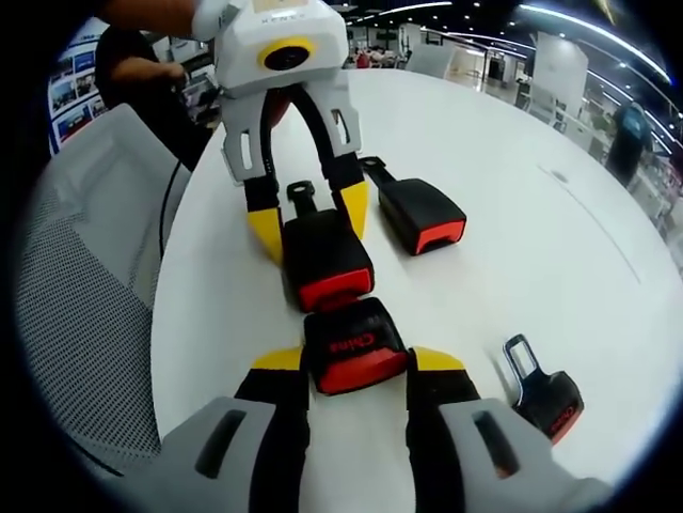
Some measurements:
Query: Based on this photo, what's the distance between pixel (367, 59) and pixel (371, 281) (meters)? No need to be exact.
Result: It's about 5.35 meters.
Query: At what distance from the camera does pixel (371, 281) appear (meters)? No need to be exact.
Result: Depth: 0.14 meters.
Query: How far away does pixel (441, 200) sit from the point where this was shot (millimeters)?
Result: Estimated at 171 millimeters.
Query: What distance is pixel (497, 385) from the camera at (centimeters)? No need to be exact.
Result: 10 centimeters.
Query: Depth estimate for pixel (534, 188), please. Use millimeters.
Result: I'd estimate 238 millimeters.
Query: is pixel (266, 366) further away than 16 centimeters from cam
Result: No
